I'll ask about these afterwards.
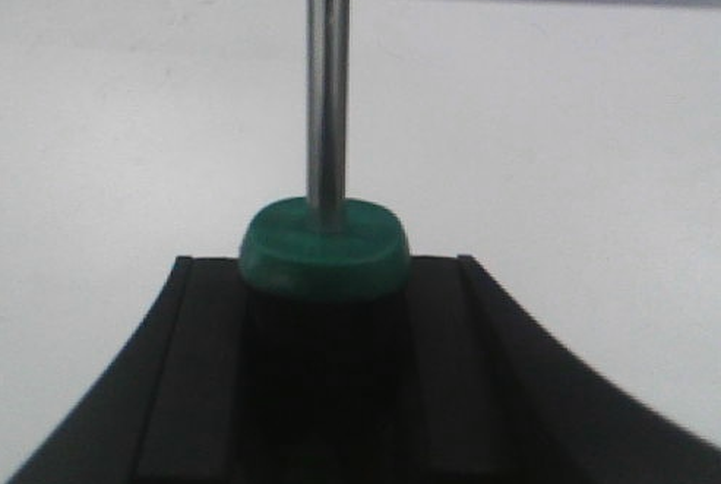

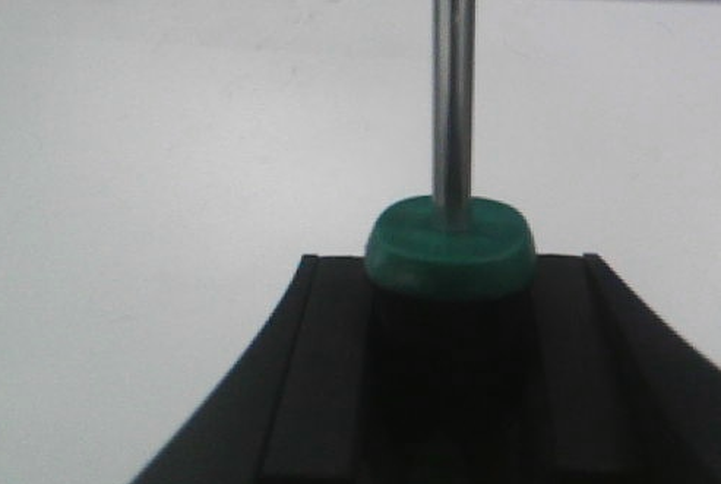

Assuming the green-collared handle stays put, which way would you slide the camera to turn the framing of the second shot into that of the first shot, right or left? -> Right
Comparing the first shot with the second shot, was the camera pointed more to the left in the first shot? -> No
